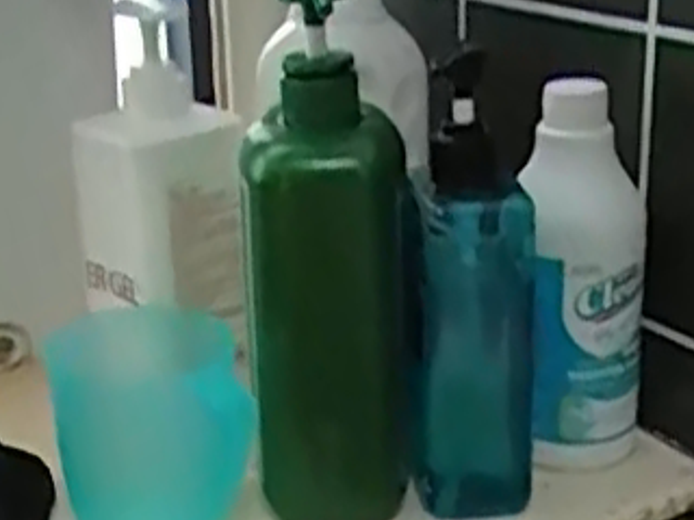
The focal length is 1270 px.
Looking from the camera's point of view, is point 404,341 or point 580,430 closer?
point 404,341

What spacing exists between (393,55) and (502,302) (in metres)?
0.153

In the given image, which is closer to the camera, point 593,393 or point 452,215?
point 452,215

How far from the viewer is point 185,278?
66.1 centimetres

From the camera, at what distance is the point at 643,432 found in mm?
644

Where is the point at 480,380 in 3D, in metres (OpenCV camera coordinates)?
(0.061, 0.055, 0.589)

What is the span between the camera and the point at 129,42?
777 millimetres

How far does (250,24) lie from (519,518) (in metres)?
0.337

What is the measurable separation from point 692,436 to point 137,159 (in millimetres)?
325

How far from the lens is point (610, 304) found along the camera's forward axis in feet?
1.984

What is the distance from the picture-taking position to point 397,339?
1.838ft

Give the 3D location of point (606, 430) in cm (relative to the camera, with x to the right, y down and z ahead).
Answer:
(12.7, 8.3, 62.9)

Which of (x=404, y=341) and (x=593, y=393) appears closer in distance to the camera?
(x=404, y=341)

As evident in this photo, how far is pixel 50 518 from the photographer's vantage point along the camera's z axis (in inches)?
23.15

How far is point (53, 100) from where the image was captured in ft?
2.068

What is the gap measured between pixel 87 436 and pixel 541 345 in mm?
218

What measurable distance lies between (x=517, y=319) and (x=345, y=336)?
9.0cm

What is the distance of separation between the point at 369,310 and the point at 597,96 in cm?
15.1

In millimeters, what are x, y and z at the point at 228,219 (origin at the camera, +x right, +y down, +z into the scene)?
(-61, -21, 656)

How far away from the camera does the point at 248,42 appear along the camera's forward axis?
766mm

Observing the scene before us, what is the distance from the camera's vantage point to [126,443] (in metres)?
0.587
